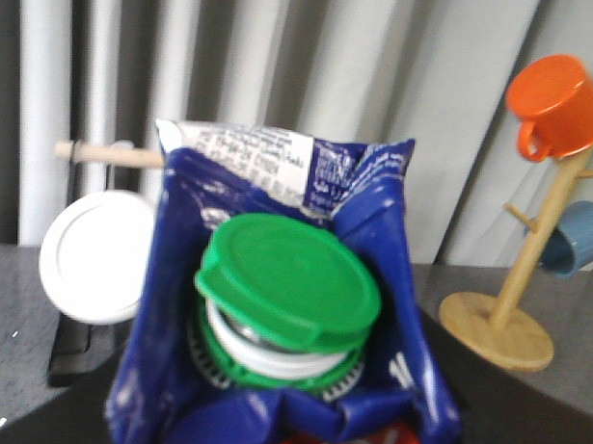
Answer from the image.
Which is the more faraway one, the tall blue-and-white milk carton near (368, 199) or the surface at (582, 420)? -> the tall blue-and-white milk carton near (368, 199)
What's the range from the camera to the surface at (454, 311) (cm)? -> approximately 57.5 cm
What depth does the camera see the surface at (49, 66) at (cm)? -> approximately 45.5 cm
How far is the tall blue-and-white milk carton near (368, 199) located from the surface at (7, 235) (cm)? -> approximately 57.2 cm
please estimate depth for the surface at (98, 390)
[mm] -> approximately 74 mm
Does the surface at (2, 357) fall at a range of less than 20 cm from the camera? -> no
